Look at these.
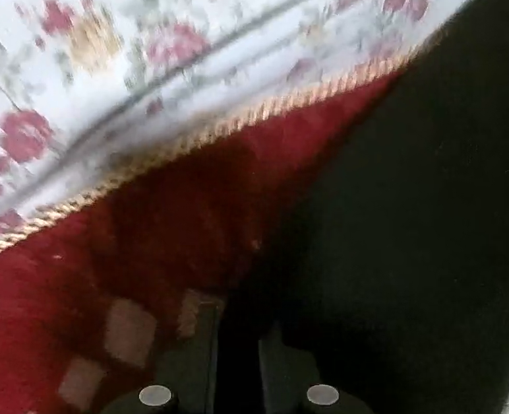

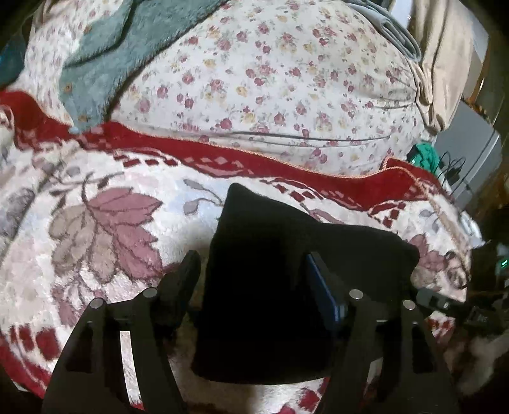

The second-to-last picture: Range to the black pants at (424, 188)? Roughly 17.2 cm.
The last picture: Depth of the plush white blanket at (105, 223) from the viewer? Somewhere near 16.4 cm.
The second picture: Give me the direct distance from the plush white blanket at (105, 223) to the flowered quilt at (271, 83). Straight line: 41.4 cm.
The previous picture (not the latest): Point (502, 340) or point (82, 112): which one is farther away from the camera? My answer is point (82, 112).
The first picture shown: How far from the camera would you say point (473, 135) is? Depth: 18.9 cm.
